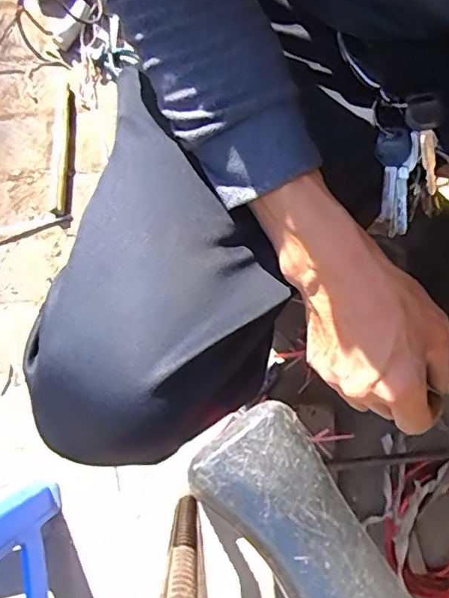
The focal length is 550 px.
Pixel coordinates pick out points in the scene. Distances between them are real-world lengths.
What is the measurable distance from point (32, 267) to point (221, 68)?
78.8cm

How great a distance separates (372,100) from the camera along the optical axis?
0.409m

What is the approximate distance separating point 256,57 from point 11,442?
0.865 m

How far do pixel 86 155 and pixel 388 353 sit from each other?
0.875m

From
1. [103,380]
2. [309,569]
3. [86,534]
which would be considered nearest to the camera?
[309,569]

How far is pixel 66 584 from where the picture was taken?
925 millimetres

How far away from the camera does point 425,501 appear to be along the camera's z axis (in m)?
0.750

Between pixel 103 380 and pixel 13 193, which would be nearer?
pixel 103 380

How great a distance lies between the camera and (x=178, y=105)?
1.117 feet

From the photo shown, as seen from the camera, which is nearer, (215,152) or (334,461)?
(215,152)

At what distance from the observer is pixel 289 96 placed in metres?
0.344

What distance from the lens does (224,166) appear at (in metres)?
0.350

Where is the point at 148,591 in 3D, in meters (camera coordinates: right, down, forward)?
(-0.126, 0.484, 0.936)

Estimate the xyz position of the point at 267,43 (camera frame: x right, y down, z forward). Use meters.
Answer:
(0.027, -0.162, 0.342)

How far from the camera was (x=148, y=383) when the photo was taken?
31.6cm

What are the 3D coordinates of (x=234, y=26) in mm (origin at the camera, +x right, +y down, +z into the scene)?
(6, -167, 330)

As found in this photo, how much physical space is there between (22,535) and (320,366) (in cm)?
63.4

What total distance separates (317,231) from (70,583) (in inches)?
32.89

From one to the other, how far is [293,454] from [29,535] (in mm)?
805

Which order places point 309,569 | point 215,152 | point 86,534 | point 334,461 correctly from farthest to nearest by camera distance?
point 86,534 → point 334,461 → point 215,152 → point 309,569

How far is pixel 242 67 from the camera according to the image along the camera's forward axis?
1.087ft

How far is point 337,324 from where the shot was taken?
1.149 ft

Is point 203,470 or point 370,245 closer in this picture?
point 203,470
